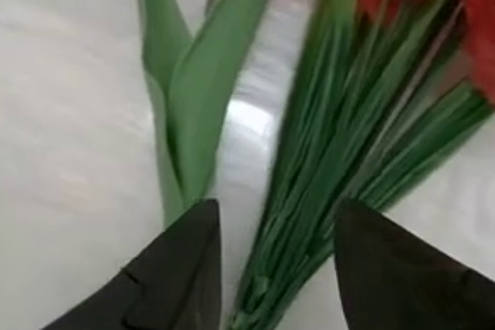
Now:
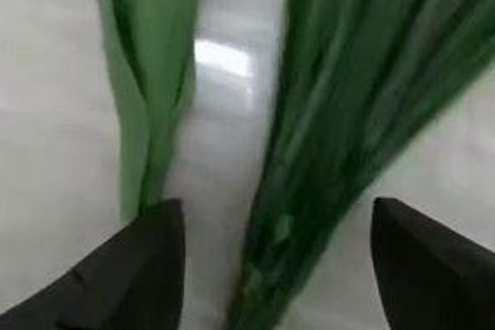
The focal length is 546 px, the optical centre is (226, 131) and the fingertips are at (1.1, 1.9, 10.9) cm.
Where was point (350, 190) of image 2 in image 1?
[310, 263]
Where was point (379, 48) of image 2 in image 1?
[334, 173]
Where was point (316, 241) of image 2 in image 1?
[286, 294]
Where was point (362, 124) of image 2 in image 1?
[321, 222]
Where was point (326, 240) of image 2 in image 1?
[295, 292]
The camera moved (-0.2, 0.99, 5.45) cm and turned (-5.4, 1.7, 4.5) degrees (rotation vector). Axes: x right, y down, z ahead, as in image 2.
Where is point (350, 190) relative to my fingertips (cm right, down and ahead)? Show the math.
Match in image 1: (310, 263)
Lens distortion: small
With the camera's turn undone = (310, 263) rotated by (5.4, -1.7, -4.5) degrees = (300, 203)
Parallax in x = 300 - 350 = -50 px
Pixels from centre = 300 - 226 = 74 px
Depth = (focal length * move right - pixels from centre * move ahead) / parallax = (546 * (-0.2) - 74 * 5.45) / (-50) = (-109.2 - 403.3) / (-50) = -512.5 / (-50) = 10.2 cm
Right of the camera = (x - centre x) * depth / focal length = (350 - 226) * 10.2 / 546 = 2.3 cm
Down from the camera = (y - centre y) * depth / focal length = (190 - 131) * 10.2 / 546 = 1.1 cm
Offset = (right, down, depth) - fingertips = (2.3, 1.1, 10.2) - (1.1, 1.9, 10.9) = (1.2, -0.8, -0.7) cm
Is that point where the fingertips would close? yes
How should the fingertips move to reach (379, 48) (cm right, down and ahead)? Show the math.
Match in image 1: (334, 173)
Lens distortion: small
With the camera's turn undone = (334, 173) rotated by (5.4, -1.7, -4.5) degrees = (318, 114)
Parallax in y = 114 - 48 = 66 px
Pixels from centre = 114 - 131 = -17 px
Depth = (focal length * move down - pixels from centre * move ahead) / parallax = (546 * 0.99 - (-17) * 5.45) / 66 = (540.54 - (-92.65)) / 66 = 633.19 / 66 = 9.6 cm
Right of the camera = (x - centre x) * depth / focal length = (379 - 226) * 9.6 / 546 = 2.7 cm
Down from the camera = (y - centre y) * depth / focal length = (48 - 131) * 9.6 / 546 = -1.5 cm
Offset = (right, down, depth) - fingertips = (2.7, -1.5, 9.6) - (1.1, 1.9, 10.9) = (1.6, -3.4, -1.3) cm
Is that point where the fingertips would close? no
